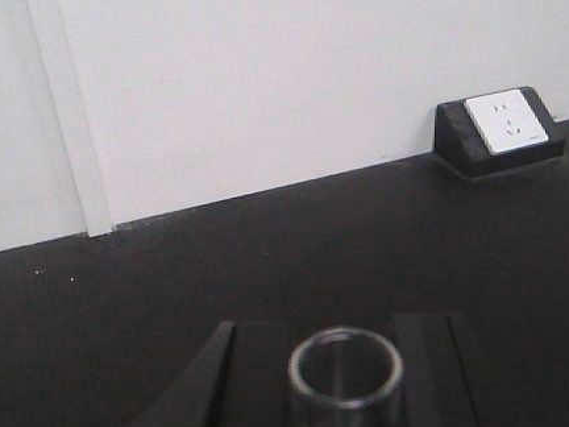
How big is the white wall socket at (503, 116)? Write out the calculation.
Actual size ~ 8.4 cm
Edge pixels: (490, 93), (521, 147)
Size in pixels = sqrt((521 - 490)**2 + (147 - 93)**2) = 62 px
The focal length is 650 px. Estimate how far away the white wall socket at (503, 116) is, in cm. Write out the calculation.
Depth = focal length * actual size / size in pixels = 650 * 8.4 / 62 = 88.1 cm
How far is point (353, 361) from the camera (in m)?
0.100
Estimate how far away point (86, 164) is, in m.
0.682
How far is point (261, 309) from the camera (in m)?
0.603
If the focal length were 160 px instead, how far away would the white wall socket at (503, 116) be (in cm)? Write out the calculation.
Depth = focal length * actual size / size in pixels = 160 * 8.4 / 62 = 21.7 cm
